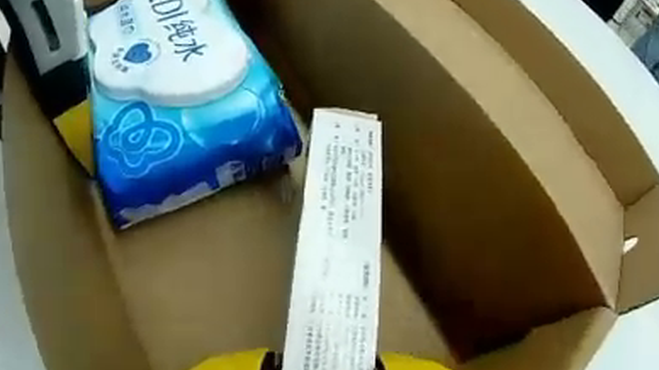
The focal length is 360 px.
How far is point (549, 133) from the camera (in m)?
0.154
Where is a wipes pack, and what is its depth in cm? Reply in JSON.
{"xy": [191, 116], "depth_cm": 14.4}
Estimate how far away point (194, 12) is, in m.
0.165
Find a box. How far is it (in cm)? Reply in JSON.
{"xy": [523, 189], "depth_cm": 11.2}
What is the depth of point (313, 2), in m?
0.176
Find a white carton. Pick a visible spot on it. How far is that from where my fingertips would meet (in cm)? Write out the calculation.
Where the fingertips would meet: at (336, 341), depth ≈ 12.8 cm
White carton: at (330, 341), depth ≈ 10.0 cm
Forward = object depth - fingertip depth = 10.0 - 12.8 = -2.8 cm
Right of the fingertips ≈ -0.4 cm
Down from the fingertips ≈ -1.2 cm
Total distance = sqrt(forward^2 + right^2 + down^2) = sqrt((-2.8)^2 + (-0.4)^2 + (-1.2)^2) = 3.1 cm
